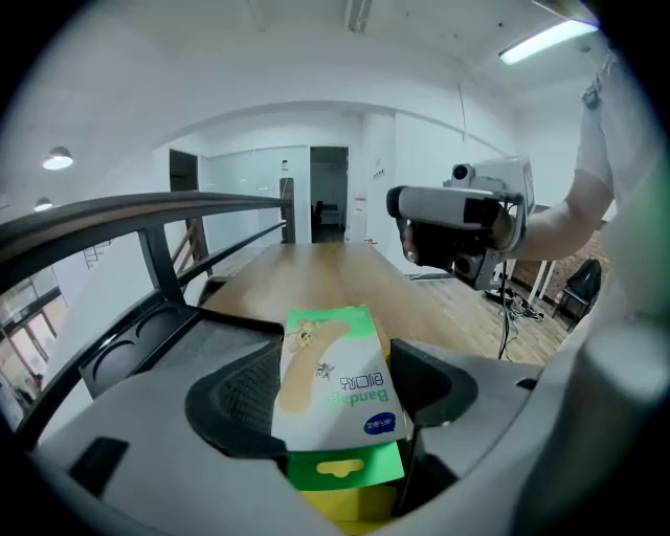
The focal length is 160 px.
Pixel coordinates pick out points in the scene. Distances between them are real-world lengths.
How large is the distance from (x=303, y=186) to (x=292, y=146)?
1045mm

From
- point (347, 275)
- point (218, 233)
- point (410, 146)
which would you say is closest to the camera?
point (347, 275)

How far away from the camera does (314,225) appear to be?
4.69 m

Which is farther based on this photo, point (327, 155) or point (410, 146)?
point (327, 155)

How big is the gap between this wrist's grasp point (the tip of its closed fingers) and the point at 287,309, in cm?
28.6

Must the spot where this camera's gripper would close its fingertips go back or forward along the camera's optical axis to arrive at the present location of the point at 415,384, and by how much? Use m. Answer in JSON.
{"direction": "back", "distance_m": 0.050}

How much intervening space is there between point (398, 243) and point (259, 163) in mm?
3685

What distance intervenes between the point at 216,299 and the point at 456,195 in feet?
1.70

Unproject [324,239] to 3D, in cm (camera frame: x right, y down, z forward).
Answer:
(-31.5, -76.5, 426.2)

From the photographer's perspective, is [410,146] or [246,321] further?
[410,146]

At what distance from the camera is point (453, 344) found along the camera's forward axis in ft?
0.82

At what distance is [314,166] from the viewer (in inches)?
148.92

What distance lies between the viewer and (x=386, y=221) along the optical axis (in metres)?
2.32

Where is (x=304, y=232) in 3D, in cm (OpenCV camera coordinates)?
(-83.7, -91.4, 411.0)

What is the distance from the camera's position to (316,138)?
3.18 meters

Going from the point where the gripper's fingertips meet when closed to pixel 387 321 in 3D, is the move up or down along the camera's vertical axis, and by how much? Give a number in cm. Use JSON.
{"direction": "down", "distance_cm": 6.8}

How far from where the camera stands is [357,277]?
20.95 inches

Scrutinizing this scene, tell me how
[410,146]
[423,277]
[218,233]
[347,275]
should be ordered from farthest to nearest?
[218,233], [423,277], [410,146], [347,275]

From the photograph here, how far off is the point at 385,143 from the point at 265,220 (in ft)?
10.23

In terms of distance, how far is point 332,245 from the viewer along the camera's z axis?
938 mm

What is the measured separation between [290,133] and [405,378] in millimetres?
4517

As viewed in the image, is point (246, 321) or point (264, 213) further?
point (264, 213)

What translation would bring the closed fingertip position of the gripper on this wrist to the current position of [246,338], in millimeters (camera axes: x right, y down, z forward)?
(-127, 42, 75)

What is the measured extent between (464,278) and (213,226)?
484.1 cm

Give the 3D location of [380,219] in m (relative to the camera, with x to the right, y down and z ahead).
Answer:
(0.760, -0.810, 2.554)

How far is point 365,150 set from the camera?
3009 millimetres

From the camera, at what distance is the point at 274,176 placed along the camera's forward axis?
11.276 feet
